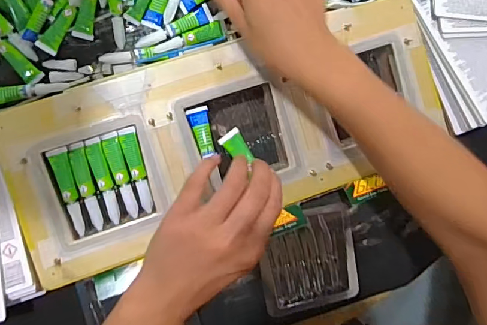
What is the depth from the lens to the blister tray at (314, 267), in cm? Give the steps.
Edges: (304, 210), (322, 307)
Real size across the view ≈ 10.5 cm
Apparent size = √((322 - 304)² + (307 - 210)²) = 99 px
Focal length ≈ 410 px
Distance from the camera = focal length · real size / apparent size = 410 · 10.5 / 99 = 43.5 cm
